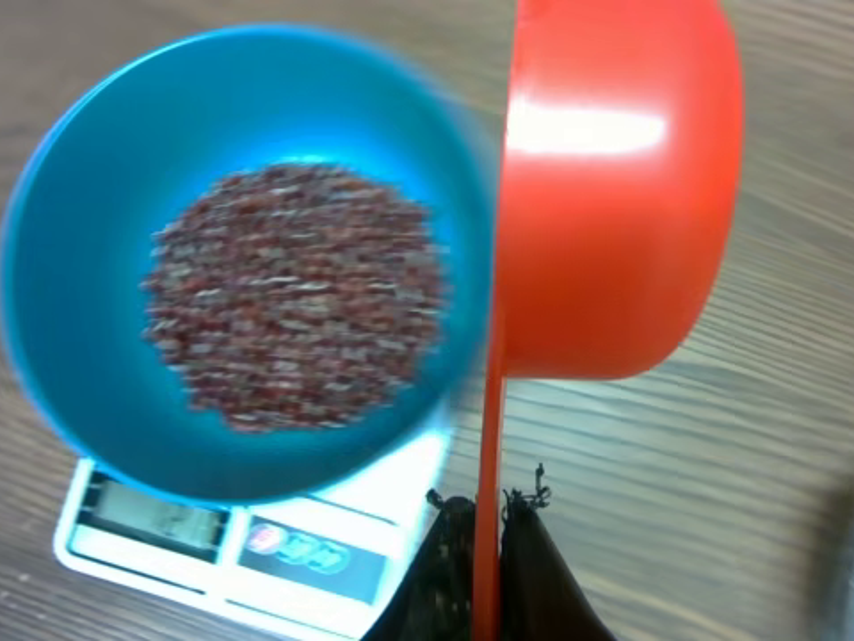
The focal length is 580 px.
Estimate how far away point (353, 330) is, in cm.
23.8
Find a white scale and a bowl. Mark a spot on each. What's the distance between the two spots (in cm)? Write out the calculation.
White scale: pixel (290, 567), depth ~ 25.5 cm
Bowl: pixel (251, 97), depth ~ 23.0 cm
Offset across the image ~ 19.9 cm
Depth offset = 25.5 - 23.0 = 2.5 cm
Distance = sqrt(offset across the image**2 + depth offset**2) = sqrt(19.9**2 + 2.5**2) = 20.1 cm
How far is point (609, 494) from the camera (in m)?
0.285
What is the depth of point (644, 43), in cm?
9.0
